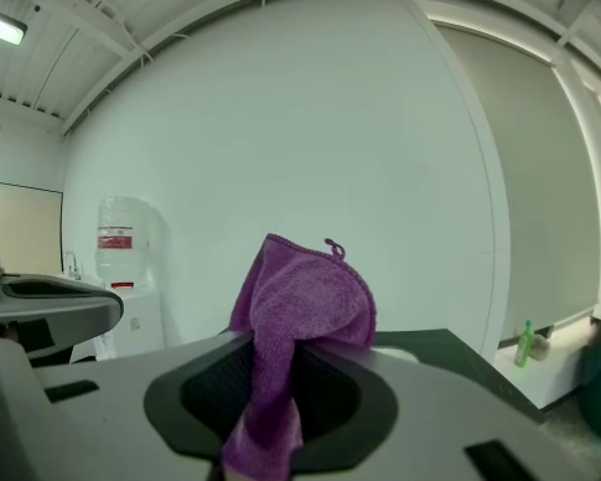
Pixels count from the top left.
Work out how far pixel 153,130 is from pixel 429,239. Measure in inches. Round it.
Around 60 inches
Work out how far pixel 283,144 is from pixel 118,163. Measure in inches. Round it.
Around 49 inches
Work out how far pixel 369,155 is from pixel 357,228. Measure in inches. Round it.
Around 10 inches
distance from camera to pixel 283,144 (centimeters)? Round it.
Around 69 centimeters
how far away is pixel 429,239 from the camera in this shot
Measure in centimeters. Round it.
Around 60 centimeters
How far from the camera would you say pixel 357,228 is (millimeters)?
Around 647 millimeters
